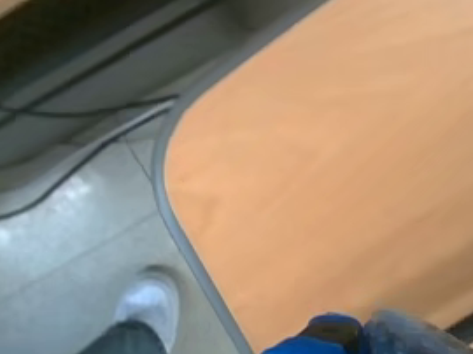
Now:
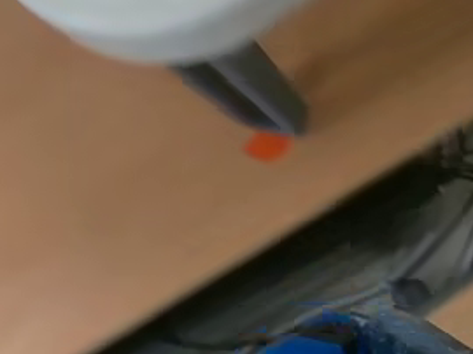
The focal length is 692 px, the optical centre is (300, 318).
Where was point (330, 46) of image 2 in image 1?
out of view
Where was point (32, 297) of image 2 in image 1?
out of view
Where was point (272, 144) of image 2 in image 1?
out of view
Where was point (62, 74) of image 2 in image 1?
out of view
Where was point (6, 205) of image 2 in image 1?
out of view
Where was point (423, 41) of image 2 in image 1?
out of view
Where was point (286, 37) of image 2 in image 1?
out of view
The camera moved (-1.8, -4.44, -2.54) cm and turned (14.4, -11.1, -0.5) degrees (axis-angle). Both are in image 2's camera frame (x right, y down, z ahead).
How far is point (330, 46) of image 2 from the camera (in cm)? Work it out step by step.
Match in image 1: out of view, so can't triangulate
Depth by eye ≈ 40.4 cm
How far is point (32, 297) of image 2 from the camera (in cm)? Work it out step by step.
Match in image 1: out of view, so can't triangulate
Depth by eye ≈ 45.8 cm
